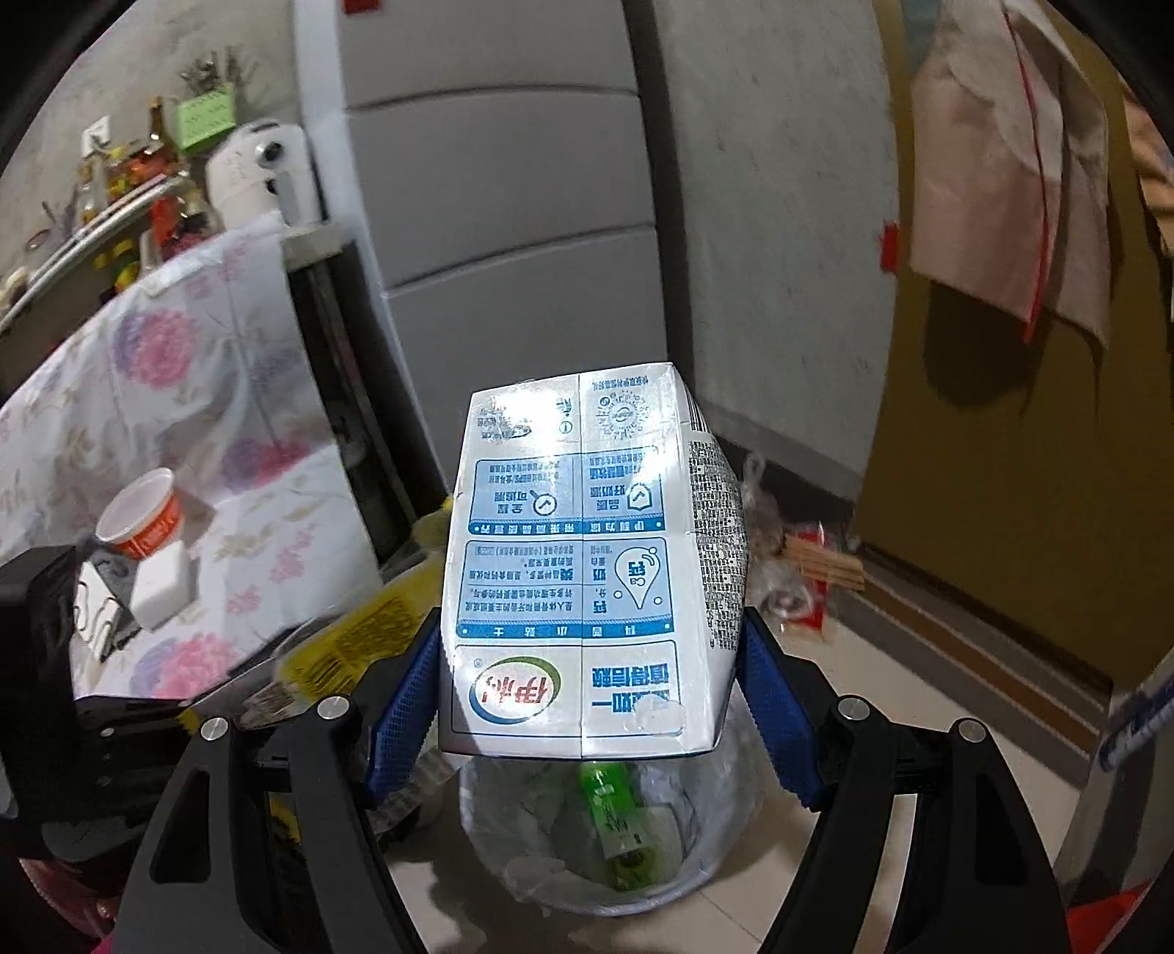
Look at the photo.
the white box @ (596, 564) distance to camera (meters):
0.108
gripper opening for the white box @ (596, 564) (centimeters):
7.7
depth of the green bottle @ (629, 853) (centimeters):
43.4
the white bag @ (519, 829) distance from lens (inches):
15.1
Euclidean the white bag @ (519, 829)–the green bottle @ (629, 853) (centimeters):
15.9
